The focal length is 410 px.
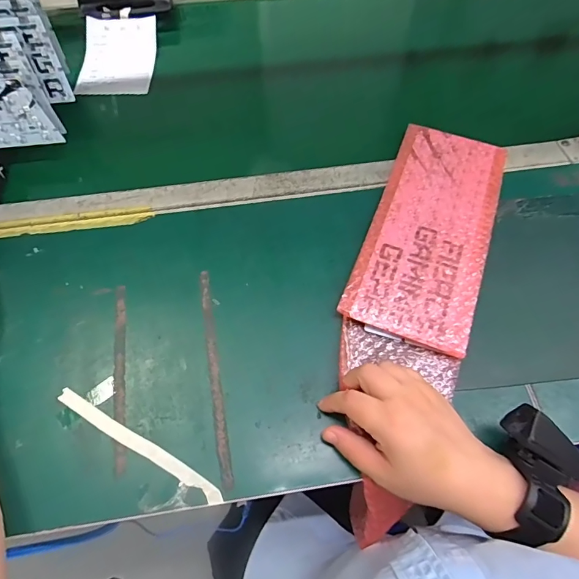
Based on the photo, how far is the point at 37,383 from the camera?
0.376 m

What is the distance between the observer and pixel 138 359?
0.387m

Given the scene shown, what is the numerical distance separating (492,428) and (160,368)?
0.300 m

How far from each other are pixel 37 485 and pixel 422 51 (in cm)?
112.4

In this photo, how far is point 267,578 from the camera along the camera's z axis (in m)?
0.466

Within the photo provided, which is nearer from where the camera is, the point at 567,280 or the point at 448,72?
the point at 567,280

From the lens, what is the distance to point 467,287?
40.4cm

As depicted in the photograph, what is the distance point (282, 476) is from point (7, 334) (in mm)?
294

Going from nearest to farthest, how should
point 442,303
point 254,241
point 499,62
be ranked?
point 442,303
point 254,241
point 499,62

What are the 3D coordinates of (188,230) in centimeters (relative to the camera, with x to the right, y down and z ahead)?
(-11.0, -6.4, 45.0)

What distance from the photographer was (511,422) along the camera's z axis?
0.325 meters

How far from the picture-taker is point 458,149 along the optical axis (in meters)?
0.493

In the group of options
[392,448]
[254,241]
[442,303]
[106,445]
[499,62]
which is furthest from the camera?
[499,62]

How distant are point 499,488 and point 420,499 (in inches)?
2.21

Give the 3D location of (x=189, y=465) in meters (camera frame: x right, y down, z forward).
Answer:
(-0.084, 0.147, 0.345)

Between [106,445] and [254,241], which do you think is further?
[254,241]

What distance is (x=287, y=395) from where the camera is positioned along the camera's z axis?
0.374 meters

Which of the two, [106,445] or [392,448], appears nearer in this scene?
[392,448]

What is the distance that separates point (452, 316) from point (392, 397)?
0.118 m

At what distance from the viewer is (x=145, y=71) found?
0.597 metres

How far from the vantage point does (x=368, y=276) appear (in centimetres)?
41.5

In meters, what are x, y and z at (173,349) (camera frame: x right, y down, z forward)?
(-0.110, 0.057, 0.392)

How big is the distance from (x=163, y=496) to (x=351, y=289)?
0.244 m
